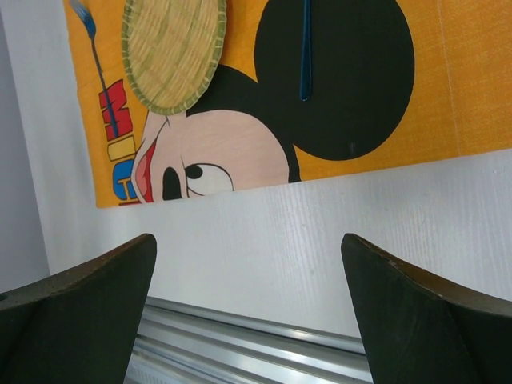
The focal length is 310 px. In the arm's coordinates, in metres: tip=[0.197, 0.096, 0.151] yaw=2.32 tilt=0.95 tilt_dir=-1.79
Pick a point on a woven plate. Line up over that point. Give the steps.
Woven plate: at (173, 38)
Spot straight below the gripper: (355, 201)
Offset right in the image ~ -0.217 m
Offset up in the image ~ 0.170 m
Image right, in the arm's axes = (cos(yaw), sin(yaw)) = (cos(2.32), sin(2.32)) = (-0.681, 0.732)
Image up, in the arm's axes = (-sin(yaw), cos(yaw)) = (-0.732, -0.681)
Move = offset right * image right + offset up * image up = -0.217 * (-0.681, 0.732) + 0.170 * (-0.732, -0.681) = (0.023, -0.275) m
Goal = tip + move = (0.197, 0.096) + (0.023, -0.275) = (0.220, -0.179) m
Distance to move = sqrt(0.023**2 + (-0.275)**2) = 0.276 m
Lined up to begin with (within 0.02 m)? 0.276 >= 0.02, so no
